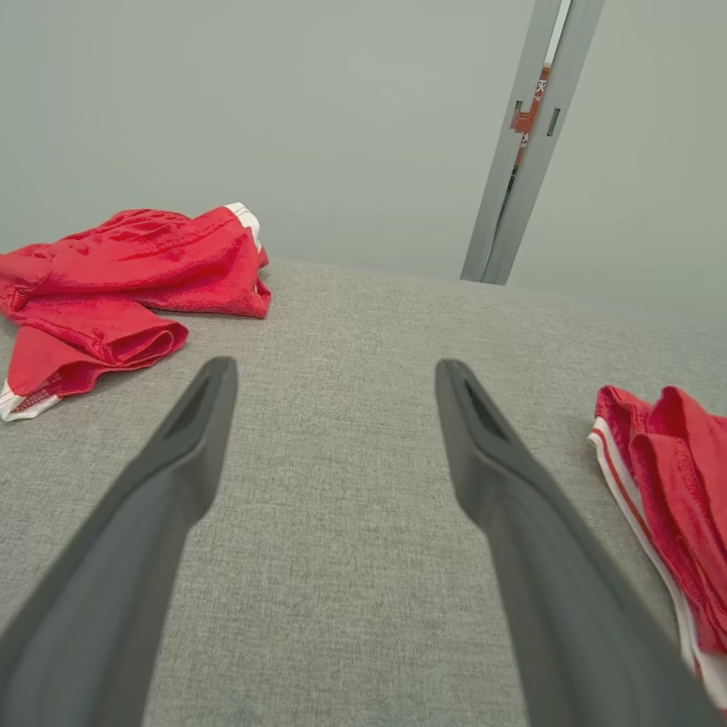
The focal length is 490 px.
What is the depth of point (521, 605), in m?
0.06
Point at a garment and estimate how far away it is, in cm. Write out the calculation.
Pixel: (166, 261)
Opposite edges: (17, 334), (266, 253)
Span in pixels = √((266 − 17)² + (334 − 253)²) = 262 px
Actual span ≈ 16.9 cm
Depth = focal length × actual span ÷ span in pixels = 490 × 16.9 ÷ 262 = 31.6 cm
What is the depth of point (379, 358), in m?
0.32
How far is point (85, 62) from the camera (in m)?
0.65
